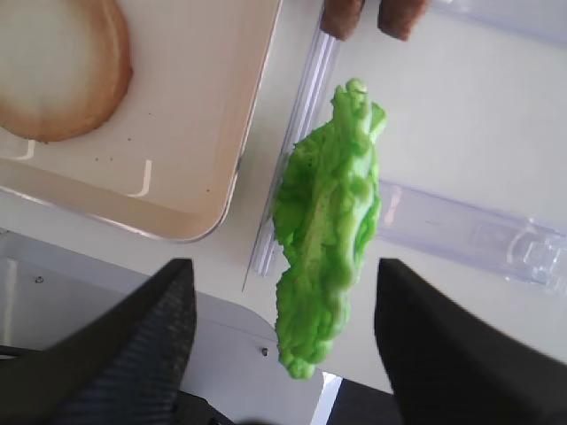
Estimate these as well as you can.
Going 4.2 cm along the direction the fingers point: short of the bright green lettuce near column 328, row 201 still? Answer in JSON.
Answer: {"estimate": false}
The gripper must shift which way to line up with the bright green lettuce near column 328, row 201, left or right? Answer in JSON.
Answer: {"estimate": "right"}
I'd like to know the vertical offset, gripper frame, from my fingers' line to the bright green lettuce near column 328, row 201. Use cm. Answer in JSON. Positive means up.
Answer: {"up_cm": 1.6}
